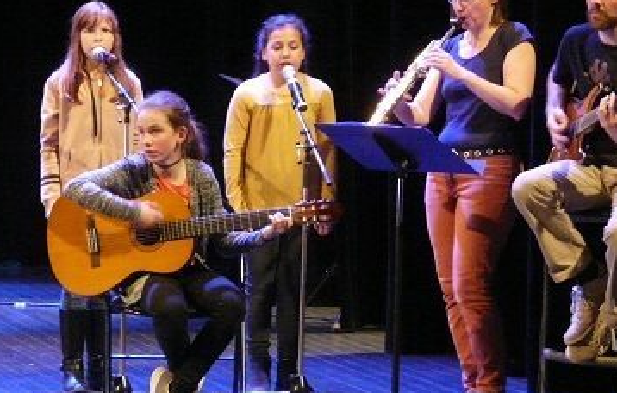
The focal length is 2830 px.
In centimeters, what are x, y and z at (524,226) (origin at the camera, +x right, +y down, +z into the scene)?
(105, 15, 1381)

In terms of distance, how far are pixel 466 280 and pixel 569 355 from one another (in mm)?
1405

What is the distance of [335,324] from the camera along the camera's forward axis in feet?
54.0

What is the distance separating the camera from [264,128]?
478 inches

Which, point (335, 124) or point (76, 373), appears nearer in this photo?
point (335, 124)

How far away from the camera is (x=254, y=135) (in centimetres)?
1217

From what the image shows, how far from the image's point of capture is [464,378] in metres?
11.6

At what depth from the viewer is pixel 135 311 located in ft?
35.4

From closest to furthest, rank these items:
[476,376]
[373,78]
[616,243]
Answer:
[616,243]
[476,376]
[373,78]

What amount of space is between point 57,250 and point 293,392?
1.68m

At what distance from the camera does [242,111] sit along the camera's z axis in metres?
12.2

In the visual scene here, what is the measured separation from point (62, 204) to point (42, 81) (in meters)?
9.72

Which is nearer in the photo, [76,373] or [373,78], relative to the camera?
[76,373]

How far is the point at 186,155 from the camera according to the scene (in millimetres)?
11057

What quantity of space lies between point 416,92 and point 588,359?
253 centimetres

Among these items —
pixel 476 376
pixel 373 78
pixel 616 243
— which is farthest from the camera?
pixel 373 78

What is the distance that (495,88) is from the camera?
1100 cm

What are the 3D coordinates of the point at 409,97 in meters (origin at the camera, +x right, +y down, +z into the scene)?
(0.41, -0.40, 11.54)

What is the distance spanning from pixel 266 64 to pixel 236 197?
3.13ft

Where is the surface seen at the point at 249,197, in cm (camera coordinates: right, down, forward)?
(-26, 0, 1221)

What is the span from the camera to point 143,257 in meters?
10.7

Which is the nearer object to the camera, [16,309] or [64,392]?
[64,392]

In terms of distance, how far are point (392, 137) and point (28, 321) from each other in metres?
6.37
